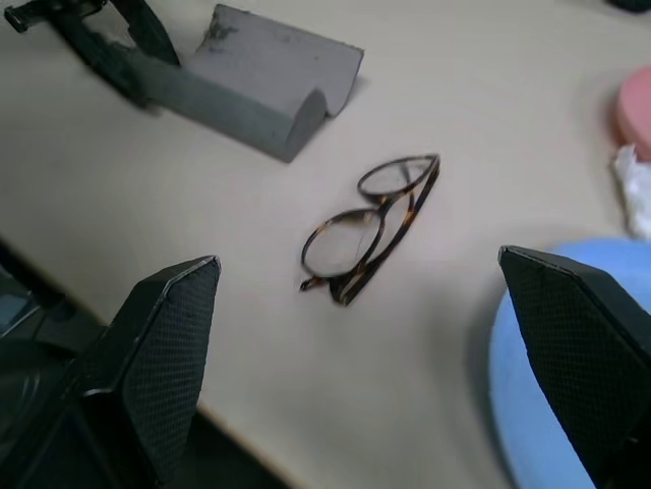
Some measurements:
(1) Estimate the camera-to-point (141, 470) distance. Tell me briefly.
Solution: The camera is 6.3 cm from point (141, 470).
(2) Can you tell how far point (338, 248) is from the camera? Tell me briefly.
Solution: Point (338, 248) sits about 24.3 cm away.
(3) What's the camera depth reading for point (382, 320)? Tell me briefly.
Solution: That's 21.6 cm.
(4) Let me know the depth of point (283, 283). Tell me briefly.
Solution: Maybe 22.5 cm.
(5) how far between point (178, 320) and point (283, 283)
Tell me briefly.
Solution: Roughly 15.1 cm.
